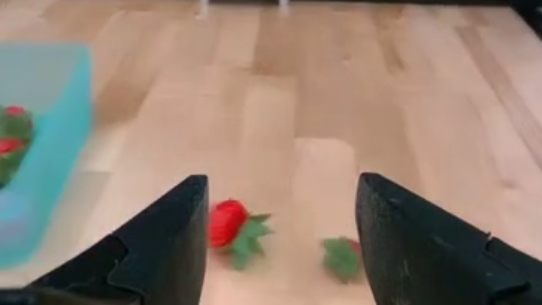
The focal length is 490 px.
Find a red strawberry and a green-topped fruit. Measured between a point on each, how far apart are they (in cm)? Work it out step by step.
Red strawberry: pixel (229, 225), depth ≈ 29.8 cm
Green-topped fruit: pixel (342, 257), depth ≈ 28.4 cm
Difference in the image plane ≈ 6.9 cm
Depth difference = 29.8 - 28.4 = 1.4 cm
Total distance = √(difference in the image plane² + depth difference²) = √(6.9² + 1.4²) = 7.0 cm
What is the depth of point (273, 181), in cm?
36.5
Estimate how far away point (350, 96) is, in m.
0.461
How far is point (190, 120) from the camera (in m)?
0.433
